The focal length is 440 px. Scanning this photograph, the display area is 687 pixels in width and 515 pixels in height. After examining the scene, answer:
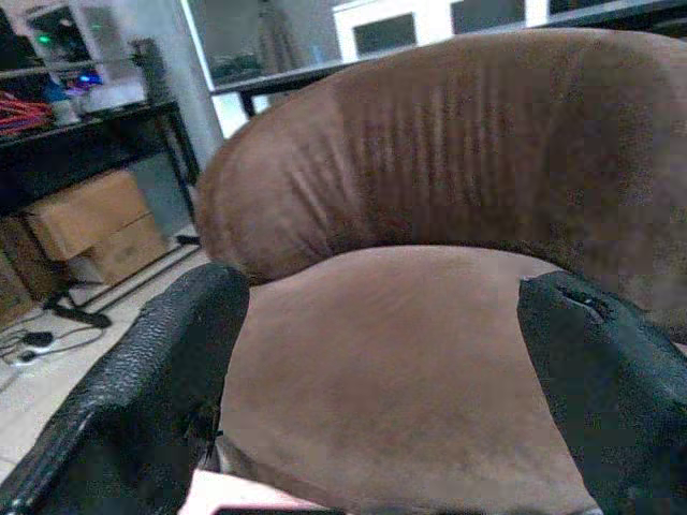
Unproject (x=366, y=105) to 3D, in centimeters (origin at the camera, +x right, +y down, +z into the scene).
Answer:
(3.8, -29.9, 85.7)

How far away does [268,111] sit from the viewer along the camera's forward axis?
0.887 metres

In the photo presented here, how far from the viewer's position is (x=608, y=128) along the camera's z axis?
57.7 centimetres

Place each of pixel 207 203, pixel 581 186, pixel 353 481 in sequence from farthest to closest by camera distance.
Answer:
pixel 207 203 → pixel 581 186 → pixel 353 481

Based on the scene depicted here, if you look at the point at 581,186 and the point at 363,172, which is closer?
the point at 581,186

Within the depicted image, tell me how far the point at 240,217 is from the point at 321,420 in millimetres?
436

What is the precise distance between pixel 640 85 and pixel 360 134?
46.4 cm

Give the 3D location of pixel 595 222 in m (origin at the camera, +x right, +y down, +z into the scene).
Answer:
(0.337, -0.048, 0.590)

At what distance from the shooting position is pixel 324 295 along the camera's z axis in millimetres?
716

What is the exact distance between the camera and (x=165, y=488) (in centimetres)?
6.7

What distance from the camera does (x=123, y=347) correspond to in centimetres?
6.5

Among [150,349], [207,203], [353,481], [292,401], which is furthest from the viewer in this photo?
[207,203]

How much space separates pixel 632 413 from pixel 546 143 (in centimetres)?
70.0

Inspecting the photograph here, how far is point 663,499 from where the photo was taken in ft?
0.200

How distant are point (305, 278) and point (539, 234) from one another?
415 mm

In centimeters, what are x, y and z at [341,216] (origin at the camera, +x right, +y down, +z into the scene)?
(-1.1, -8.4, 88.6)

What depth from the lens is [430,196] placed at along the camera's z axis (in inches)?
32.30

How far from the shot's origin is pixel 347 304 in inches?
26.36

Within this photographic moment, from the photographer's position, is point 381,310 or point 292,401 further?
point 381,310

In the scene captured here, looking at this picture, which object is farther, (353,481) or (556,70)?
(556,70)

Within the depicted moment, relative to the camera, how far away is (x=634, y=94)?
21.79 inches

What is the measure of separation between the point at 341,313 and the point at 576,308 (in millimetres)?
572

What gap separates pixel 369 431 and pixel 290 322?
0.234m
